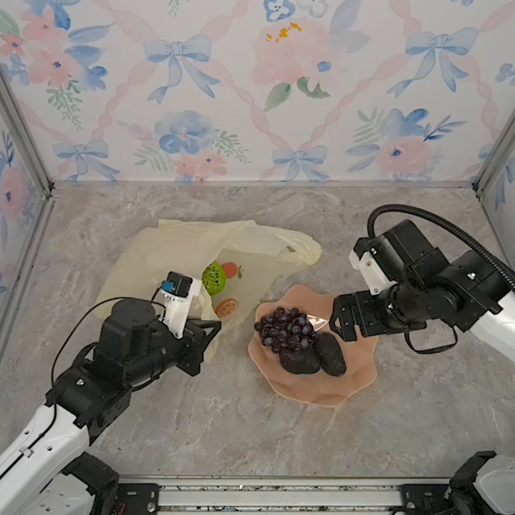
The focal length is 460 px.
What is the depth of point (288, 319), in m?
0.92
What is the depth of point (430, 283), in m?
0.52
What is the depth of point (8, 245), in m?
1.10
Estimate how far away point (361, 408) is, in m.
0.87
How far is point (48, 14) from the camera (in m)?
0.93
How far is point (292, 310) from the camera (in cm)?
93.2
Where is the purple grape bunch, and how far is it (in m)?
(290, 329), 0.897 m
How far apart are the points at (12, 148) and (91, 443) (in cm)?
83.0
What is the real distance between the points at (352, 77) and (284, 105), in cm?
16.7
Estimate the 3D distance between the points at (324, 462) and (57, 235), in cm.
79.8
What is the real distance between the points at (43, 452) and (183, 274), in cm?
29.1
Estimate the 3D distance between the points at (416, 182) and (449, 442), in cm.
70.5
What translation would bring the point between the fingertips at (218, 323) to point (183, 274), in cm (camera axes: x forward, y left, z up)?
-7.8, 4.9, 8.9
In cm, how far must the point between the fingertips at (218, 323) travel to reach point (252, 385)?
20.3
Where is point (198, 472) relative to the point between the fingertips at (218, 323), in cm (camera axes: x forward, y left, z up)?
3.1, 3.7, -26.7
